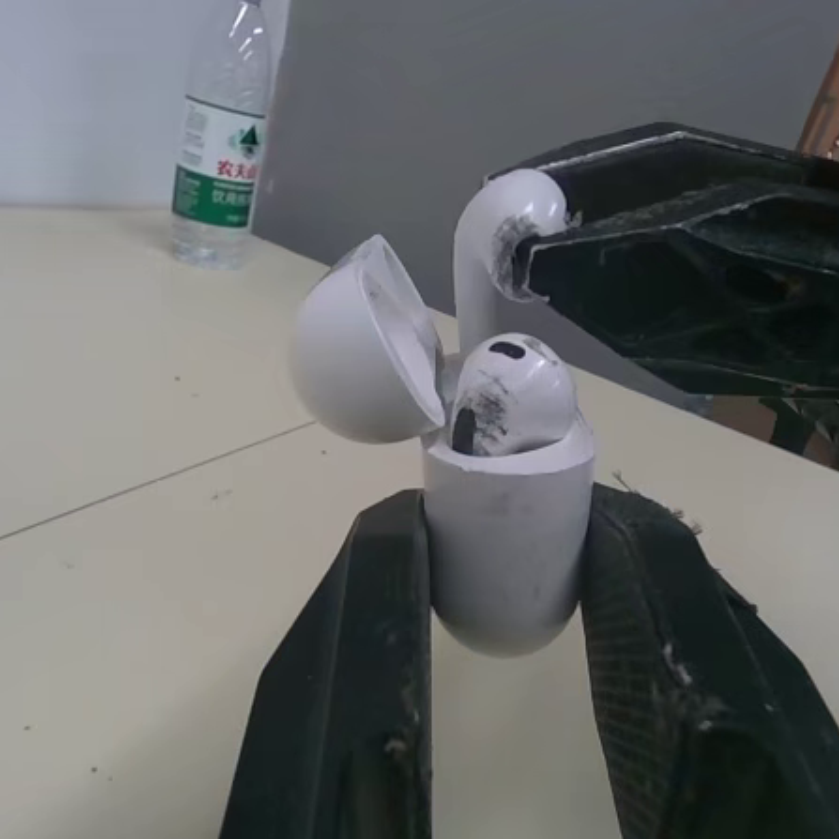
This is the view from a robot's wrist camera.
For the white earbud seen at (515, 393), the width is 13 millimetres.
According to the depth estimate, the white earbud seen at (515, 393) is 78 millimetres from the camera.
